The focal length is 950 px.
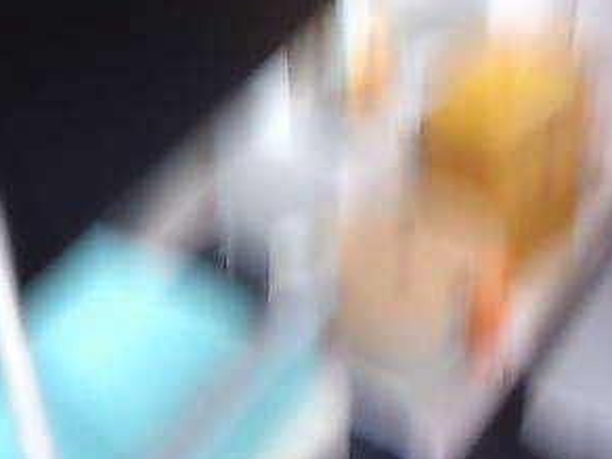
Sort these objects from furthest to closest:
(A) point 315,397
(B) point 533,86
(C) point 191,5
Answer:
1. (B) point 533,86
2. (A) point 315,397
3. (C) point 191,5

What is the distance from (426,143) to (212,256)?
0.162 metres

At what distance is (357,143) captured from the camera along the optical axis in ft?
1.816

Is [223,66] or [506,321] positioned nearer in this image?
[223,66]

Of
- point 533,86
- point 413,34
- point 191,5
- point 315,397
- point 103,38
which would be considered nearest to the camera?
point 103,38

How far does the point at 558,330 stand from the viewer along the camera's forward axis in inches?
21.62

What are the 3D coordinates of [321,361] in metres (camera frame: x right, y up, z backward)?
(0.008, -0.071, -0.519)

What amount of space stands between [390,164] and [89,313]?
0.682 ft

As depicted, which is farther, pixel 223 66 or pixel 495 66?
pixel 495 66

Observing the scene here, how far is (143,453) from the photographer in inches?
16.08

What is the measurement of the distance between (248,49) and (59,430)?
203mm

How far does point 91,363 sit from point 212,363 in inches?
2.42

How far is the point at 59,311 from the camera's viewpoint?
0.486 m

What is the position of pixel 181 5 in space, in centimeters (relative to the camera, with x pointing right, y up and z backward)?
(-5.4, 9.8, -41.0)

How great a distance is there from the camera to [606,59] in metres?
0.735

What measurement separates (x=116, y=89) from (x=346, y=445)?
208mm

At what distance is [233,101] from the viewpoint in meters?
0.464

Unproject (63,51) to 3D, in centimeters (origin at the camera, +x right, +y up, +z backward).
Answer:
(-9.2, 6.9, -35.7)

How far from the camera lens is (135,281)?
1.631ft

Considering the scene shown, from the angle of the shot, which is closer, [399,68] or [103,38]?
[103,38]

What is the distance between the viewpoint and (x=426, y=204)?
1.807ft

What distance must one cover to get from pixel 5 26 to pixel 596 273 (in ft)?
1.254

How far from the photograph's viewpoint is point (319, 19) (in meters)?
0.513
